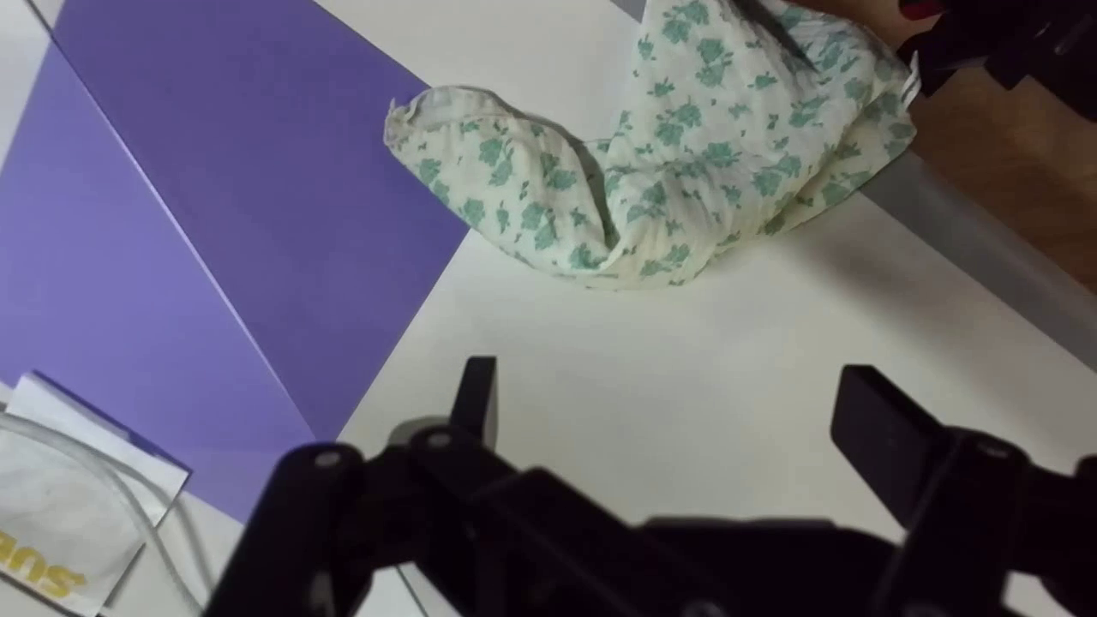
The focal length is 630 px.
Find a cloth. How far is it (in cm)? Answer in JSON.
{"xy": [756, 134], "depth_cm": 33.4}
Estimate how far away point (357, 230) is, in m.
0.38
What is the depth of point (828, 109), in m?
0.32
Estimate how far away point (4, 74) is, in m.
0.37
